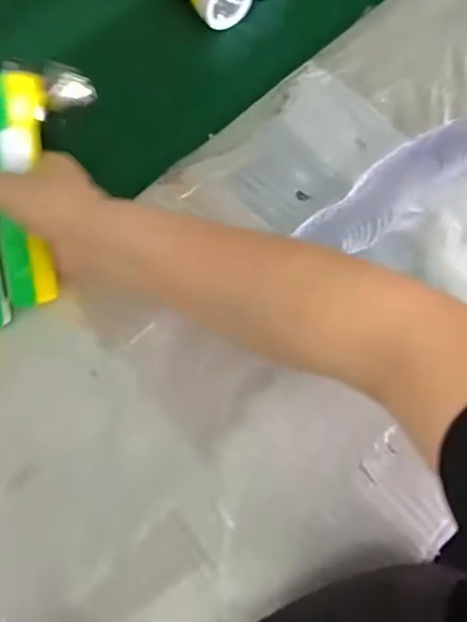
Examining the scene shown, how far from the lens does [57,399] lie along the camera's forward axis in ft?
1.31

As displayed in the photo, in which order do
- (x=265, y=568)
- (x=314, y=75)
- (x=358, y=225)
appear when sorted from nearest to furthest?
1. (x=265, y=568)
2. (x=358, y=225)
3. (x=314, y=75)

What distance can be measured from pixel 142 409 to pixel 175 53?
1.145 feet

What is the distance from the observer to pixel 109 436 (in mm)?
397

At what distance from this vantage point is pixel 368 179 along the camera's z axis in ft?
1.40

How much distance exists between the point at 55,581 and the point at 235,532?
0.12m

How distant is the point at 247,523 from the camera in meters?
0.38

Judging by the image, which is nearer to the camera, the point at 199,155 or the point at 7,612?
the point at 7,612

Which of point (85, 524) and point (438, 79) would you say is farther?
point (438, 79)

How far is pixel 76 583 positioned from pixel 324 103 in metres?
0.42

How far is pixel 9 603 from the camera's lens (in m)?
0.37

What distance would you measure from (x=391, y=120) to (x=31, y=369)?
14.46 inches

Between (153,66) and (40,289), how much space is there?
0.27 meters

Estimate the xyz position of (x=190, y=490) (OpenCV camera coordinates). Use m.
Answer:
(-0.030, 0.123, 0.384)

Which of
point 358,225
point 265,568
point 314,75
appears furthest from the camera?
point 314,75

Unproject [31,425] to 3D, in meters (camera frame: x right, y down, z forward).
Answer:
(-0.149, 0.082, 0.399)

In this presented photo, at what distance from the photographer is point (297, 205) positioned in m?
0.43

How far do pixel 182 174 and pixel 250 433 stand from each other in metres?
0.22

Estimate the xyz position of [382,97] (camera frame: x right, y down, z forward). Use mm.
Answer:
(136, -196, 454)

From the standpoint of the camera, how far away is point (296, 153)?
0.44 m

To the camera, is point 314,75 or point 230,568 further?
point 314,75

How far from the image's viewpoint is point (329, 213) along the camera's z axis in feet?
1.39

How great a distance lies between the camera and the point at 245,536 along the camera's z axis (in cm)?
37.4
